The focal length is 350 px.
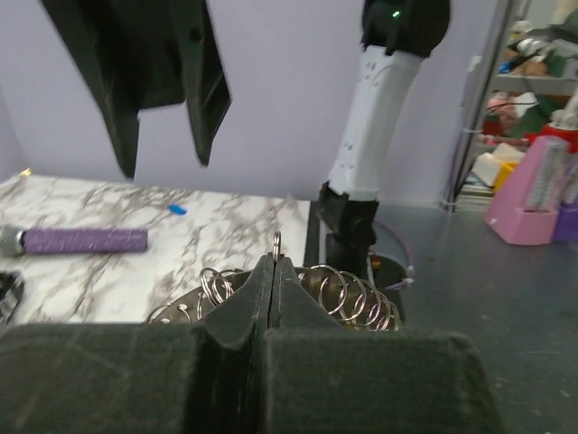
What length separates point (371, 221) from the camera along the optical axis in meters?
0.52

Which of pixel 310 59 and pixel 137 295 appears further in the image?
pixel 310 59

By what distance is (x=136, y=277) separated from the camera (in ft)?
1.80

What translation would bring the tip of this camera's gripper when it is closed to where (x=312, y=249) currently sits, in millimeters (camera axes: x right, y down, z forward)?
(44, 32, 497)

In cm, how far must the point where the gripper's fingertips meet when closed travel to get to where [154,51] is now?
19.6

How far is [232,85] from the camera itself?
2.466 ft

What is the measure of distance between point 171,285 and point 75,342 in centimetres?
53.9

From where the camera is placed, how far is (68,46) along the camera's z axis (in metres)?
0.22

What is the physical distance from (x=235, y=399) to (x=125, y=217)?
0.72 metres

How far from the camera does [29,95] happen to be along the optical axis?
80.0cm

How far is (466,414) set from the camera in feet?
0.10

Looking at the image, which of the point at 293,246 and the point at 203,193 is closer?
the point at 293,246

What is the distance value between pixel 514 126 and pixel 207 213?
141.9cm

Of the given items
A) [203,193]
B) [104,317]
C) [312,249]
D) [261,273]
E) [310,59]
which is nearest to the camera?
[261,273]

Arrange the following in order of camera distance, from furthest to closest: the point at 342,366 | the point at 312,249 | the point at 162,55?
the point at 312,249, the point at 162,55, the point at 342,366

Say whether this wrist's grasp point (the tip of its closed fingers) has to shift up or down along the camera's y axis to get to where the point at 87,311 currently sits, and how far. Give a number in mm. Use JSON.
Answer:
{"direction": "down", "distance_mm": 105}

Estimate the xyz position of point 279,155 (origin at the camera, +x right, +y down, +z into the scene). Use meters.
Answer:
(-0.028, -0.154, 0.824)

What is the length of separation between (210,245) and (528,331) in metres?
0.52

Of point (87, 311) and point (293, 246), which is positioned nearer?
point (87, 311)

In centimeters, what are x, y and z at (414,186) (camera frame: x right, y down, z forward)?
(28.7, -8.0, 82.1)

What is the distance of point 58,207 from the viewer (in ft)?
2.37

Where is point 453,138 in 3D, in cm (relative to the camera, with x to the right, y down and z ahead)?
(35.1, -17.8, 75.9)

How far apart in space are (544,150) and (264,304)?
28.52 inches

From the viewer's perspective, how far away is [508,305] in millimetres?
542

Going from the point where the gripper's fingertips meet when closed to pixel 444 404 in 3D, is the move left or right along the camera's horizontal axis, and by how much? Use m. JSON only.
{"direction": "right", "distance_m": 0.019}

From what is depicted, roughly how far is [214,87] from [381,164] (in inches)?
11.35

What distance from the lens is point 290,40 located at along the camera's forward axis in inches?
27.62
